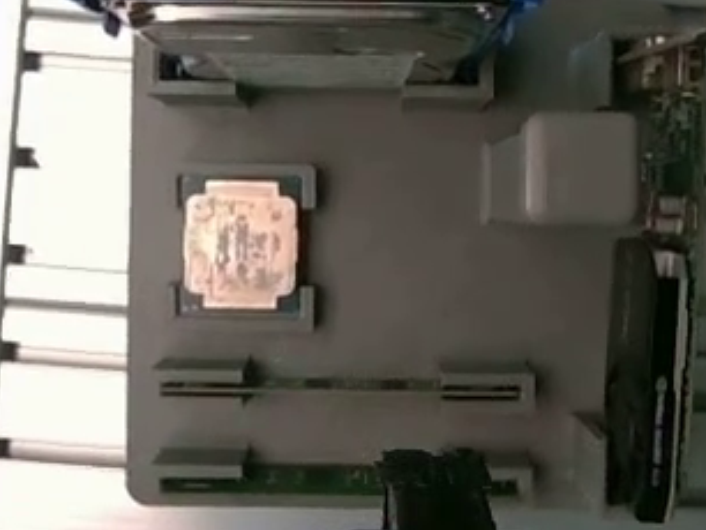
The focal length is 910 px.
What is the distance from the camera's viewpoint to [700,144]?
28.5 cm

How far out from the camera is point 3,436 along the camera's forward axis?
0.383 metres

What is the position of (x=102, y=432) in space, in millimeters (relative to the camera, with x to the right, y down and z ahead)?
(-102, 68, 381)

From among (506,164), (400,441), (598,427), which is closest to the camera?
(506,164)

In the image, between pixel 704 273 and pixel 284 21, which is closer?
pixel 284 21

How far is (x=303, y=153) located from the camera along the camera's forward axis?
36.2cm

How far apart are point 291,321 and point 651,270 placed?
13.7 centimetres

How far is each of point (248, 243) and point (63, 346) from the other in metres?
0.094

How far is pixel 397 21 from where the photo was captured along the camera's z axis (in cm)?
22.0

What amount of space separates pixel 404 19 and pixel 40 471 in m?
0.261

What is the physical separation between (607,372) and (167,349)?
171 mm

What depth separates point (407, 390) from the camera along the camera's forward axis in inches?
14.17

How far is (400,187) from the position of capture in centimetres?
36.2

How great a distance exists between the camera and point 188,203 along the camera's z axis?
352 millimetres

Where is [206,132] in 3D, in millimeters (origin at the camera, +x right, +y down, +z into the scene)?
(-58, -53, 363)

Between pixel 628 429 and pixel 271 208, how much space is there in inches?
6.01

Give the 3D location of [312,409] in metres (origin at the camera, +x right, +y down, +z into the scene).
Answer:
(-0.016, 0.057, 0.369)

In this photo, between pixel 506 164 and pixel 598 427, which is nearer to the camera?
pixel 506 164

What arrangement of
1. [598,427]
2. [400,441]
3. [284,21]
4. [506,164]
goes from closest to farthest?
[284,21] → [506,164] → [598,427] → [400,441]

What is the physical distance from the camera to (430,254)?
364 mm

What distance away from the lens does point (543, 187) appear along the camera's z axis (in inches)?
8.94

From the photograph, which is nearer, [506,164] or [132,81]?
[506,164]
